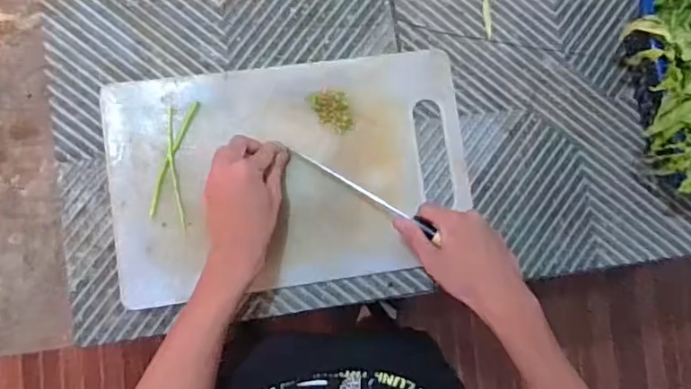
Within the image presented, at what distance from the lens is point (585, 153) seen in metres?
0.669

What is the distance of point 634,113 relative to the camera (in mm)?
678

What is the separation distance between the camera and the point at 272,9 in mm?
655

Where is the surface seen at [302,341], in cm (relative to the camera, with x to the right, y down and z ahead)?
(-4.5, 15.5, 59.2)

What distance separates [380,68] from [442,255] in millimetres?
234

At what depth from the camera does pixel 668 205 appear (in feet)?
2.229

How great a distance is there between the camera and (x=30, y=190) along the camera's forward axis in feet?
2.024

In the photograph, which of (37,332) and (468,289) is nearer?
(468,289)

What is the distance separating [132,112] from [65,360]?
3.707ft

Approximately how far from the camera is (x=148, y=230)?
61.3 cm

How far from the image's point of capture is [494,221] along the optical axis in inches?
25.80

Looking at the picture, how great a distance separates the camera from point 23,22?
0.629 meters

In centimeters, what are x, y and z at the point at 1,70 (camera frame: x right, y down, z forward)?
(-38.6, -13.9, 62.7)

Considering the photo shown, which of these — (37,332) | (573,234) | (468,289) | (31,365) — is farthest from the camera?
(31,365)

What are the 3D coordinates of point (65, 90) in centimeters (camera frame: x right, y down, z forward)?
(-31.1, -11.5, 62.1)

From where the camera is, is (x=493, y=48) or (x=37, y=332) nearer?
(x=37, y=332)

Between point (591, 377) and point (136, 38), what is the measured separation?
5.363ft

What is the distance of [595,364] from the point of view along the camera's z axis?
169.3 cm

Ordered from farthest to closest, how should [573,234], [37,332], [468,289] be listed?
[573,234] → [37,332] → [468,289]

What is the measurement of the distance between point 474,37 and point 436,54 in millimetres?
52

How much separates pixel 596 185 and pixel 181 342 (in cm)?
50.0

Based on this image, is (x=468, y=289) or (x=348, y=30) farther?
(x=348, y=30)

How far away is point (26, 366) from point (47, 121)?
1112 mm
